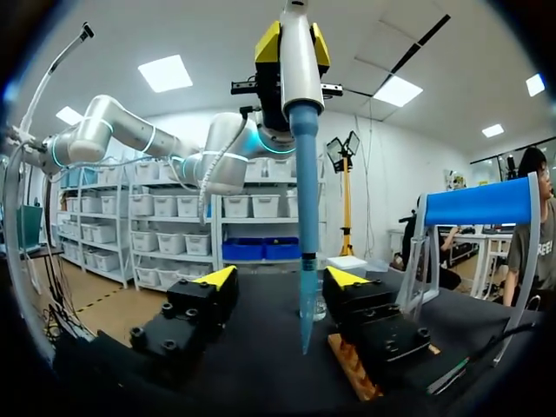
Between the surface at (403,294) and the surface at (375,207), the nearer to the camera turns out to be the surface at (403,294).
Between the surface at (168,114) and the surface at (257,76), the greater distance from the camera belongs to the surface at (168,114).
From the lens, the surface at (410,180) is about 2.7 m away.
